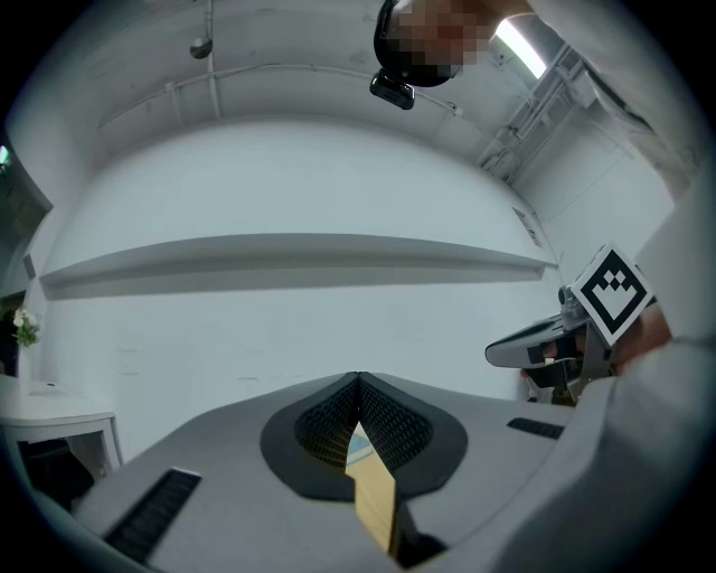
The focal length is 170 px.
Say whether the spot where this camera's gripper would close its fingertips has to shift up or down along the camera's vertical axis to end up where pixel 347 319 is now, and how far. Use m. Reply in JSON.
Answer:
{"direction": "down", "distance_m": 0.075}

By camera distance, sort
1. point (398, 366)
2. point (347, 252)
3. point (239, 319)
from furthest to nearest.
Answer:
point (347, 252), point (398, 366), point (239, 319)

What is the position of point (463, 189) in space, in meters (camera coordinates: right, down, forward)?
(0.884, -0.818, 1.164)

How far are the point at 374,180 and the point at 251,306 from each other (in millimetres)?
850

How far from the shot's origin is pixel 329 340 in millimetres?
614

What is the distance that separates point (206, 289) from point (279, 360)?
0.42 meters

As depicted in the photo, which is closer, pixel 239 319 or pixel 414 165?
pixel 239 319

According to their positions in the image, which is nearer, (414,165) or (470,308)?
(470,308)

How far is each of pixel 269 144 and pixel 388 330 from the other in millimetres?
1211

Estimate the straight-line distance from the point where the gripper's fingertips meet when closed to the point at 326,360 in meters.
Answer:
0.54

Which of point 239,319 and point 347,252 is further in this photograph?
point 347,252

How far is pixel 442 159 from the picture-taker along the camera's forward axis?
1.32m

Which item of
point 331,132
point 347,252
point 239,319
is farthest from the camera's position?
point 331,132

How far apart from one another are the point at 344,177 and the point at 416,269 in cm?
60.0

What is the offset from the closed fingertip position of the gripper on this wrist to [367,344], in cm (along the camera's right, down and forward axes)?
(2.9, 17.1, 53.3)

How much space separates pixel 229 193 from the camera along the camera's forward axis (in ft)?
1.86

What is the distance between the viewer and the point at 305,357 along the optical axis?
1.873 feet

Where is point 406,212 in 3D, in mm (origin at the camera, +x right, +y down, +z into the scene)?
(243, -378, 789)

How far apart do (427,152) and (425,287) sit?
4.533 feet

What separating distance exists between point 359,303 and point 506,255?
128.3 centimetres

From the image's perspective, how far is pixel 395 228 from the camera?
71.4cm

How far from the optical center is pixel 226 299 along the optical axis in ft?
1.85

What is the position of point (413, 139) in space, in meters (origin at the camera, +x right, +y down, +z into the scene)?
(0.556, -1.493, 1.334)

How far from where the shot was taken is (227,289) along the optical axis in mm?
578

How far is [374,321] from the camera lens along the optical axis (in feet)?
2.24

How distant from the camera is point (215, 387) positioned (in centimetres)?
44.4

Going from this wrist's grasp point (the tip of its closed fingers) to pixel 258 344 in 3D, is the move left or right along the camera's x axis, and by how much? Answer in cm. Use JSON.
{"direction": "left", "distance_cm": 36.7}
